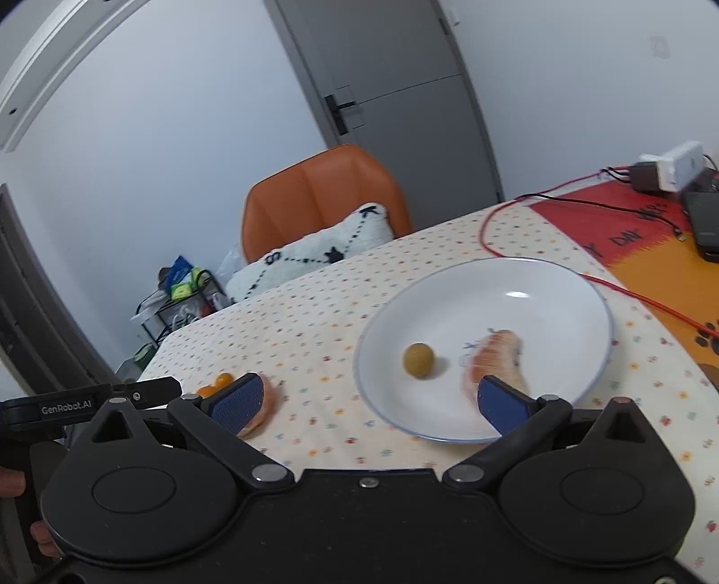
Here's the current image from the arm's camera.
What's the depth of the spot at pixel (151,137) in this frame, in m?
1.55
What's the depth of the spot at pixel (221,207) in this frame, in m?
1.82
What's the depth of the spot at pixel (515,192) in this frame, in m?
1.64
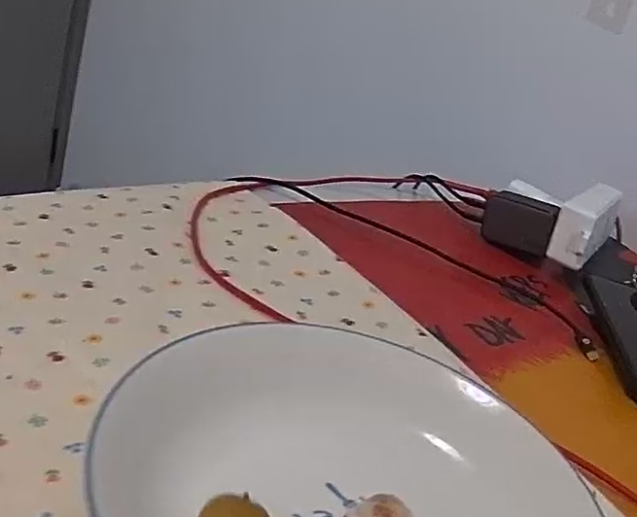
What's the depth of the spot at pixel (392,161) in this frame, in m?
1.10
What's the depth of the spot at pixel (503,301) in this frame, in m?
0.53
What's the depth of the spot at pixel (86,168) in this frame, in m?
1.84
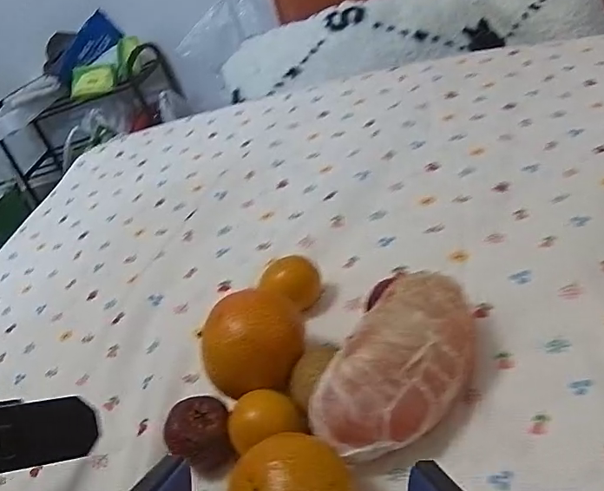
What's the depth of the spot at pixel (600,305) in this frame, in m?
0.22
What's the depth of the spot at pixel (499,122) in this frame, in m?
0.35
What's the depth of the spot at pixel (87,1) in this frame, in m?
1.90
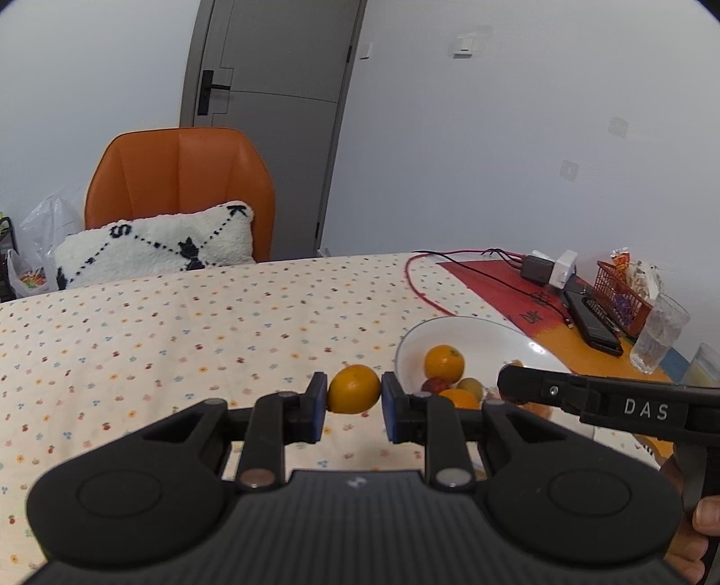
What's the depth of the spot at pixel (513,359) in this frame, in m?
0.34
What's the depth of the spot at pixel (488,377) in this frame, in m?
0.32
What's the depth of the spot at pixel (503,218) in this frame, in m?
0.96
